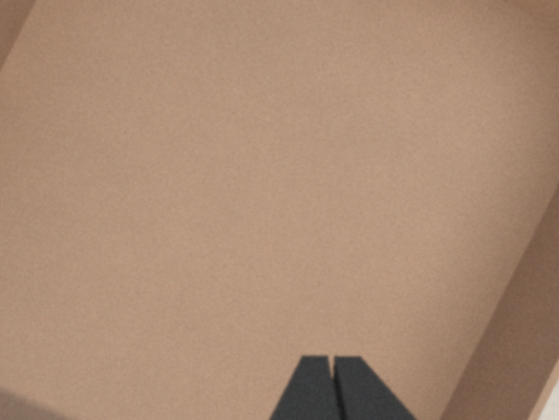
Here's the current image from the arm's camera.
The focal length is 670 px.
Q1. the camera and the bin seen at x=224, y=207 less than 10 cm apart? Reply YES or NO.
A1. NO

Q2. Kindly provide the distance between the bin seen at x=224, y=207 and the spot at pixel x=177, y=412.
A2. 84 mm

